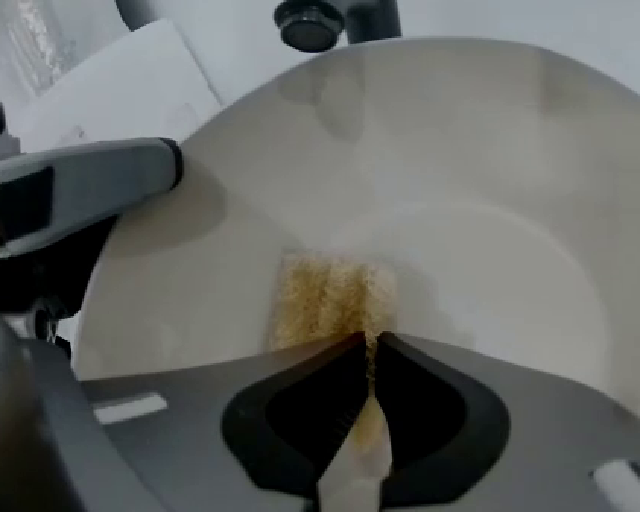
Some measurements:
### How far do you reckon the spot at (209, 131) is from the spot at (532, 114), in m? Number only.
0.176

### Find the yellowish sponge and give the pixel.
(326, 298)

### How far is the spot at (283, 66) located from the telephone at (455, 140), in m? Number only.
not visible

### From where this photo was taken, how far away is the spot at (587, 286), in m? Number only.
0.081

